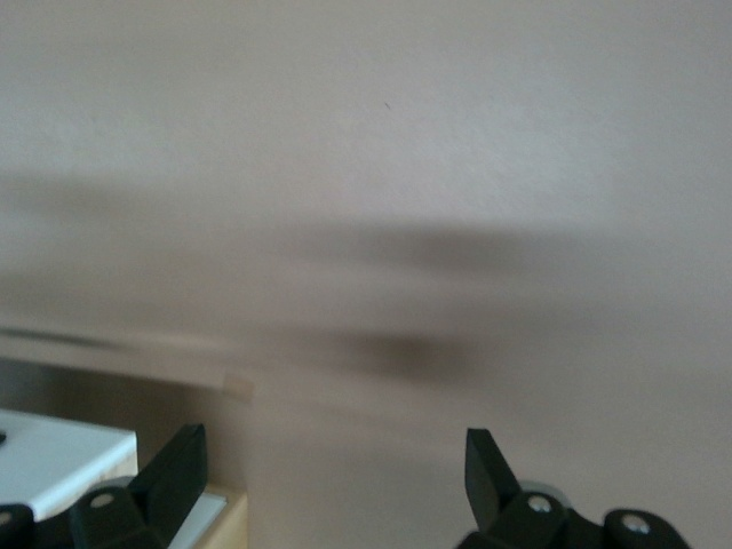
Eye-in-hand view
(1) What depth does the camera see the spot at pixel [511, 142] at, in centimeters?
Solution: About 29.9 cm
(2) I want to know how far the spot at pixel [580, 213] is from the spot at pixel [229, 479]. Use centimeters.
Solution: About 36.7 cm
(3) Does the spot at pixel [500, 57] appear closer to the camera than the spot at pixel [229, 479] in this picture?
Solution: Yes
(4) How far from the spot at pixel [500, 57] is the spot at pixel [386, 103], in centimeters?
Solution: About 8.1 cm
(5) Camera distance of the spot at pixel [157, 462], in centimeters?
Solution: About 12.4 cm
